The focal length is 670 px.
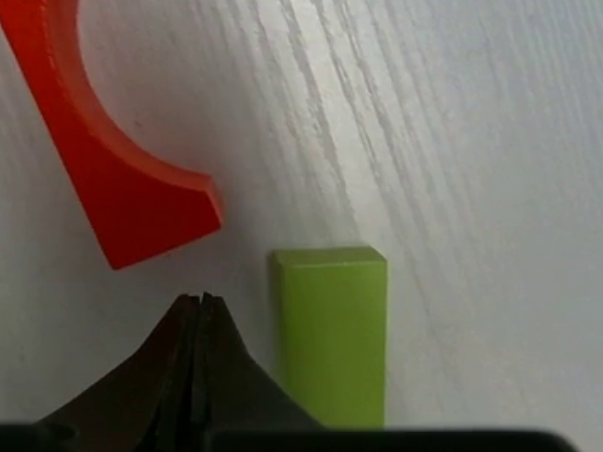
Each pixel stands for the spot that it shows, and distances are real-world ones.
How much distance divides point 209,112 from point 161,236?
0.04 metres

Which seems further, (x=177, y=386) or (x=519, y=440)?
(x=177, y=386)

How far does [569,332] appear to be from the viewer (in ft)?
0.57

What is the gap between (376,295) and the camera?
153 millimetres

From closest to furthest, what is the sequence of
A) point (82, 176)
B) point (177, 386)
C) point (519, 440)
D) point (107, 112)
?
point (519, 440) < point (177, 386) < point (82, 176) < point (107, 112)

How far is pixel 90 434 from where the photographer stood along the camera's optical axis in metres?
0.07

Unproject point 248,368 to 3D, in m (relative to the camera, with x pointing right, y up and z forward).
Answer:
(-0.008, -0.022, 0.101)

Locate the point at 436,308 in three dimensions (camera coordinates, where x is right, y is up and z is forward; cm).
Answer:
(3.3, -2.1, 16.8)

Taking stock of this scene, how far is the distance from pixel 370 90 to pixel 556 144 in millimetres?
46

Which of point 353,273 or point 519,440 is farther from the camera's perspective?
point 353,273

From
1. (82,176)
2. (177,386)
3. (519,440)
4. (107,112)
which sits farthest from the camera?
(107,112)

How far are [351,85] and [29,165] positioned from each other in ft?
0.25

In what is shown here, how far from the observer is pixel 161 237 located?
0.13 m

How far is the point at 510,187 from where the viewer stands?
16.3 cm

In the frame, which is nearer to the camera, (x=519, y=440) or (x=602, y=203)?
(x=519, y=440)

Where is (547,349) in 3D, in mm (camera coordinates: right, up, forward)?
(61, -31, 173)

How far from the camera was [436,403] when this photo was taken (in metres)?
0.17

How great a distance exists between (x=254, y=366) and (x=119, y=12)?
0.09 metres

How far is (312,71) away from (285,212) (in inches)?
1.30

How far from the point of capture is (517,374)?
0.17m

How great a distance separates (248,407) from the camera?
0.281 ft

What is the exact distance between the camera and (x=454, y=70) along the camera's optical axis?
0.512ft
